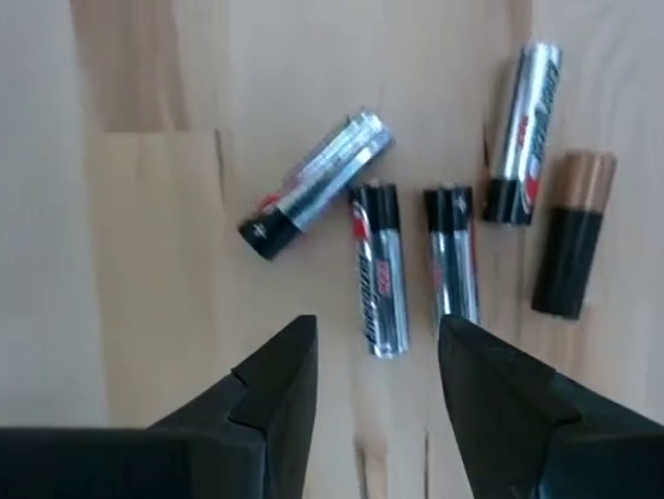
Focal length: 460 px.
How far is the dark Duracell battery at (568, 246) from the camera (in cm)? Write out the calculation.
Real size ≈ 4.8 cm
Opposite edges: (552, 313), (591, 152)
Size in the image = √((591 - 552)² + (313 - 152)²) = 166 px
Depth = focal length × real size / size in the image = 460 × 4.8 / 166 = 13.3 cm
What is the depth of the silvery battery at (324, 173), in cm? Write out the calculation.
Real size ≈ 4.9 cm
Opposite edges: (252, 246), (379, 119)
Size in the image = √((379 - 252)² + (246 - 119)²) = 180 px
Depth = focal length × real size / size in the image = 460 × 4.9 / 180 = 12.5 cm
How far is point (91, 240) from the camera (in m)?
0.134
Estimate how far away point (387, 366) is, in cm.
14.2
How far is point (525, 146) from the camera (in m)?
0.127
